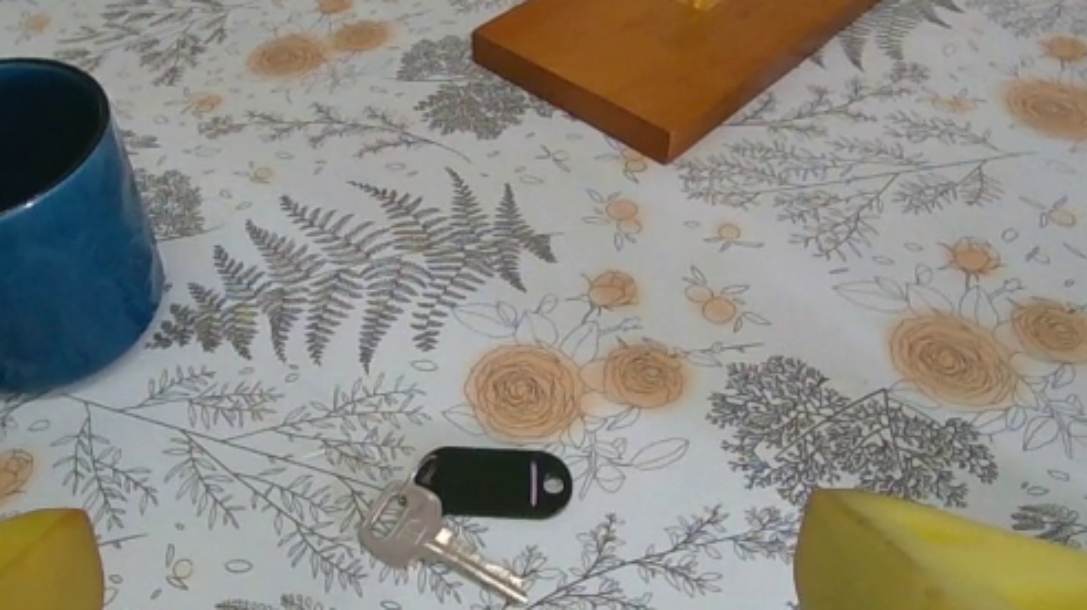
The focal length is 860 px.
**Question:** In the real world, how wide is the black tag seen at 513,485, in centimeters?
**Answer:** 2.1 cm

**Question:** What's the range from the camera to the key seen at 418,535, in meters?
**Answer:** Roughly 0.256 m from the viewpoint.

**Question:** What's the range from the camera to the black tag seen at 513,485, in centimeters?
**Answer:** I'd estimate 26.6 cm.

